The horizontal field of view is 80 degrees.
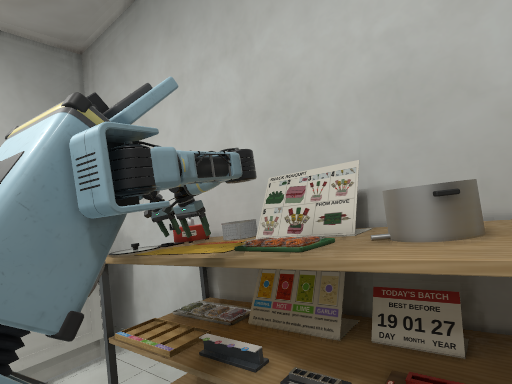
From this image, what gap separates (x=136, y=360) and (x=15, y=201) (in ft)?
6.44

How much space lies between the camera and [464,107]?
102.3cm

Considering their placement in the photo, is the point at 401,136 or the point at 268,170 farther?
the point at 268,170

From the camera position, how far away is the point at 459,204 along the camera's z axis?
69.8cm

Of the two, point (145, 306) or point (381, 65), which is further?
point (145, 306)

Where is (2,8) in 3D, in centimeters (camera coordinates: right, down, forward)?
(-184.2, -133.3, 219.7)

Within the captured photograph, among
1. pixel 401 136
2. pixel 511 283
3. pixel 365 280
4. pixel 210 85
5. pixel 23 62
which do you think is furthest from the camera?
pixel 23 62

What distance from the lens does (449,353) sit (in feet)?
2.86

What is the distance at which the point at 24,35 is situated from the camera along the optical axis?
2.52m

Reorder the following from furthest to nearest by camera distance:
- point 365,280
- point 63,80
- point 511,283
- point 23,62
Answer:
point 63,80, point 23,62, point 365,280, point 511,283

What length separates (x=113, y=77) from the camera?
8.248ft

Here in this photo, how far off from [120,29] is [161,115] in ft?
3.06

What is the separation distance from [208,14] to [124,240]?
178.9 cm

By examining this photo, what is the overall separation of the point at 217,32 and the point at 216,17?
0.287 feet

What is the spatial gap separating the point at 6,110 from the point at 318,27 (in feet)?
8.12

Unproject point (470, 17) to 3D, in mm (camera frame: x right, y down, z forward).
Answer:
(713, -580, 1005)

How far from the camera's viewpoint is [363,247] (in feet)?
2.47

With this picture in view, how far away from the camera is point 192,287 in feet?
6.39

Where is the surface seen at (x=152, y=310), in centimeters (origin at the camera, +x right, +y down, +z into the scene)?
(-76.9, 88.0, 224.7)

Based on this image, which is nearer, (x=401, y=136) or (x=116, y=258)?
(x=401, y=136)

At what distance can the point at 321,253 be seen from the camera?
0.74 metres

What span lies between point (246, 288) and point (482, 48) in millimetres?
1440

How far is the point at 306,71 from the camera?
4.567 feet
